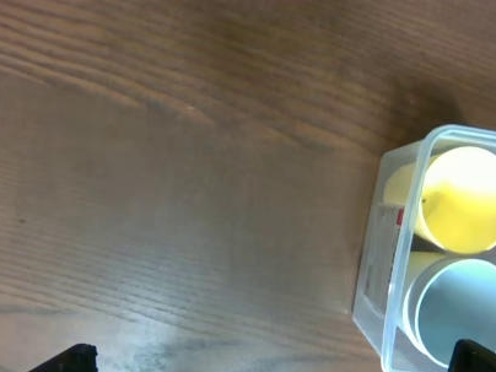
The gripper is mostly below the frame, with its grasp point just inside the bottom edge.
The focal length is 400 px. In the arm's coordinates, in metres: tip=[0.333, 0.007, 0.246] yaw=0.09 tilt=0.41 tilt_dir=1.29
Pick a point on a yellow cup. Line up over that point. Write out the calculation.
Yellow cup: pixel (468, 194)
Spot straight below the gripper: (218, 236)
Gap right in the image: about 0.198 m
Gap up in the image: about 0.039 m
Image right, in the arm's axes = (cos(yaw), sin(yaw)) = (cos(0.09), sin(0.09)) = (0.996, 0.090)
Image up, in the arm's axes = (-sin(yaw), cos(yaw)) = (-0.090, 0.996)
Move = gap right * image right + gap up * image up = 0.198 * (0.996, 0.090) + 0.039 * (-0.090, 0.996) = (0.194, 0.057) m
Goal = tip + move = (0.333, 0.007) + (0.194, 0.057) = (0.527, 0.064) m
Length of the move = sqrt(0.194^2 + 0.057^2) = 0.202 m
Lined up before moving (within 0.02 m)? 0.202 >= 0.02, so no
